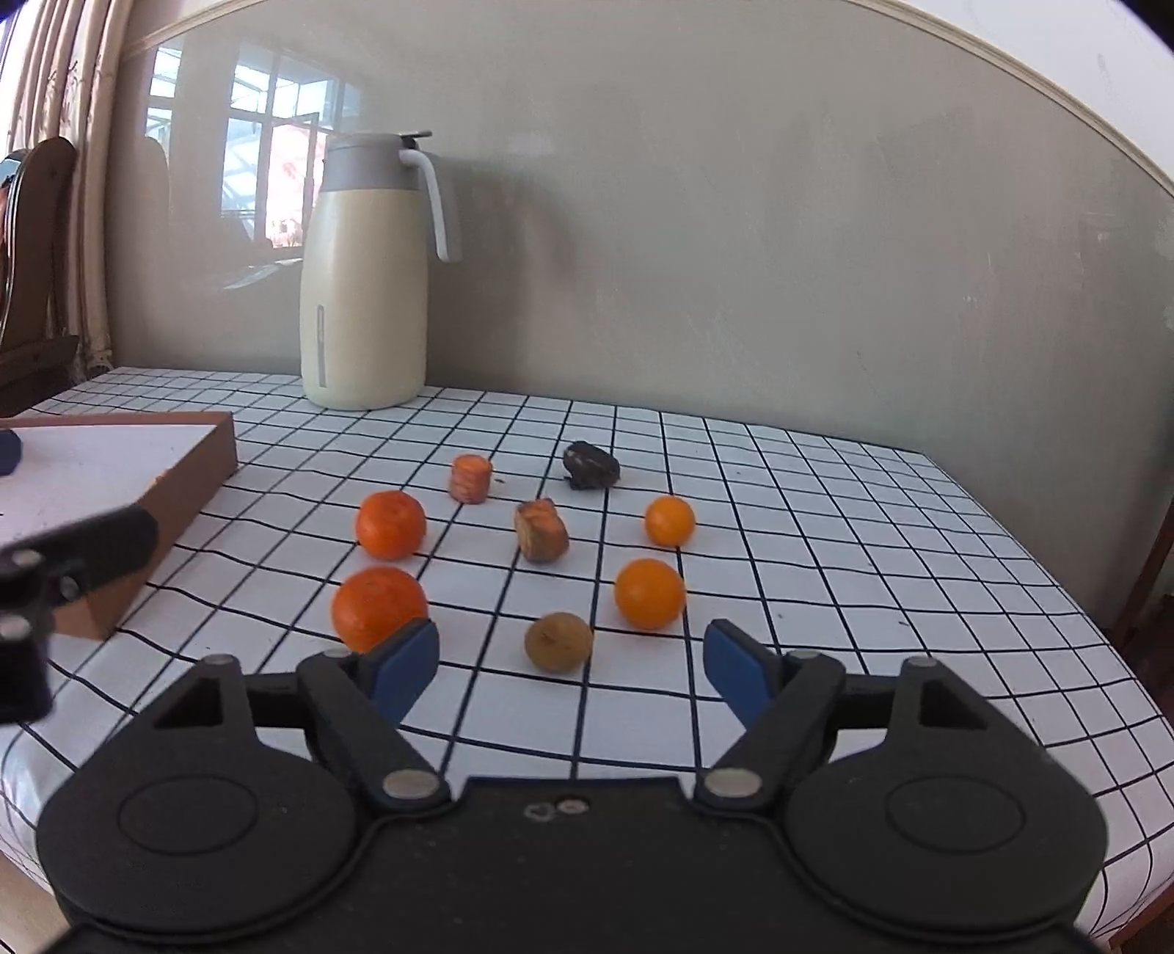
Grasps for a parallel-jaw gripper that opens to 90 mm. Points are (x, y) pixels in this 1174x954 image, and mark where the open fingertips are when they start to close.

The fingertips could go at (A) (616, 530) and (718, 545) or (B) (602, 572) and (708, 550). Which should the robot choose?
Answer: A

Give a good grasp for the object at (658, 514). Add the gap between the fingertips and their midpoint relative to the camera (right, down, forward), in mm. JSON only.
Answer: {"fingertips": [[616, 539], [713, 526]], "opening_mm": 72, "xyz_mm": [56, 21, 339]}

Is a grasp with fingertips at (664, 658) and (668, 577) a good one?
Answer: Yes

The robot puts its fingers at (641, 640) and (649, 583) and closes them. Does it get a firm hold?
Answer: Yes

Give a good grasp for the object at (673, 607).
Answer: [[596, 588], [695, 636]]

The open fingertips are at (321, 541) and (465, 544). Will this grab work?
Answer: Yes

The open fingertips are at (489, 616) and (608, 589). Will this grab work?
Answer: No

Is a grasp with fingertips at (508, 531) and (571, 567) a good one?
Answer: Yes

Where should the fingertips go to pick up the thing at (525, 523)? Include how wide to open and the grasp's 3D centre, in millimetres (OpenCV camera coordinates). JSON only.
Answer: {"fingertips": [[503, 554], [572, 541]], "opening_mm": 43, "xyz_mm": [-22, 27, 310]}

